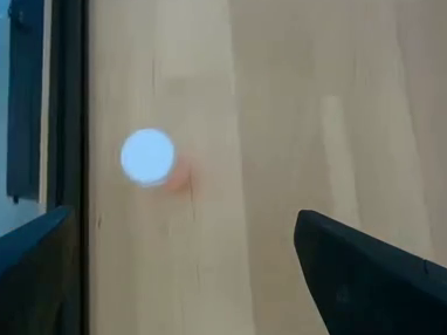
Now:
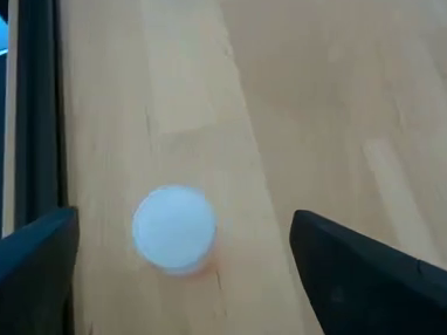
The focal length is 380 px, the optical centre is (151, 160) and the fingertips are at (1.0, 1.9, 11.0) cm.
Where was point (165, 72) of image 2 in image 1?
[171, 23]
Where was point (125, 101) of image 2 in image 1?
[137, 46]
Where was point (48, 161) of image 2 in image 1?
[74, 96]
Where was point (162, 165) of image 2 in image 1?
[160, 105]
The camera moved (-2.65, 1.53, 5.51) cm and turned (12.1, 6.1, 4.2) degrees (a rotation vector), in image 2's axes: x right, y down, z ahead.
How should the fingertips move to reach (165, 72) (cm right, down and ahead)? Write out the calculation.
Match in image 1: (171, 23)
Lens distortion: small
With the camera's turn undone = (171, 23) rotated by (-12.1, -6.1, -4.2) degrees = (124, 109)
Disparity in x = 124 − 165 = -41 px
Pixels from centre = 124 − 151 = -27 px
Depth = (focal length × move right − pixels from centre × move ahead) / disparity = (380 × (-2.65) − (-27) × 5.51) / (-41) = (-1007 − (-148.77)) / (-41) = -858.23 / (-41) = 20.9 cm
Right of the camera = (x − centre x) × depth / focal length = (165 − 151) × 20.9 / 380 = 0.8 cm
Down from the camera = (y − centre y) × depth / focal length = (72 − 160) × 20.9 / 380 = -4.8 cm
From the fingertips = (right, down, depth) − fingertips = (0.8, -4.8, 20.9) − (1.0, 1.9, 11.0) = (-0.2, -6.7, 9.9) cm
Would closing now pinch that exact spot? no
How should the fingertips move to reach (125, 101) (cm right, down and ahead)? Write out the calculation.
Match in image 1: (137, 46)
Lens distortion: small
With the camera's turn undone = (137, 46) rotated by (-12.1, -6.1, -4.2) degrees = (92, 131)
Disparity in x = 92 − 125 = -33 px
Pixels from centre = 92 − 151 = -59 px
Depth = (focal length × move right − pixels from centre × move ahead) / disparity = (380 × (-2.65) − (-59) × 5.51) / (-33) = (-1007 − (-325.09)) / (-33) = -681.91 / (-33) = 20.7 cm
Right of the camera = (x − centre x) × depth / focal length = (125 − 151) × 20.7 / 380 = -1.4 cm
Down from the camera = (y − centre y) × depth / focal length = (101 − 160) × 20.7 / 380 = -3.2 cm
From the fingertips = (right, down, depth) − fingertips = (-1.4, -3.2, 20.7) − (1.0, 1.9, 11.0) = (-2.4, -5.1, 9.7) cm
Would closing now pinch that exact spot? no
